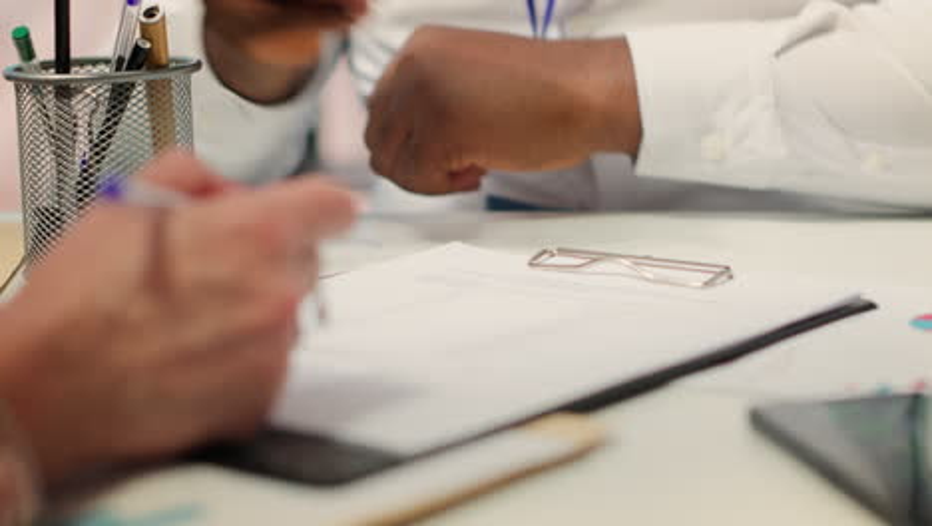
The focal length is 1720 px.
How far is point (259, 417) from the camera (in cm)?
61.8
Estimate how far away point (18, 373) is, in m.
0.58
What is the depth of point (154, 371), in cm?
59.0
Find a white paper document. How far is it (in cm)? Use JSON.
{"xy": [504, 343], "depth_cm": 71.0}
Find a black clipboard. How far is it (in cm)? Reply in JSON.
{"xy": [369, 459], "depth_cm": 60.0}
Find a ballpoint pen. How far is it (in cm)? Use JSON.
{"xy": [110, 126], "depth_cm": 85.4}
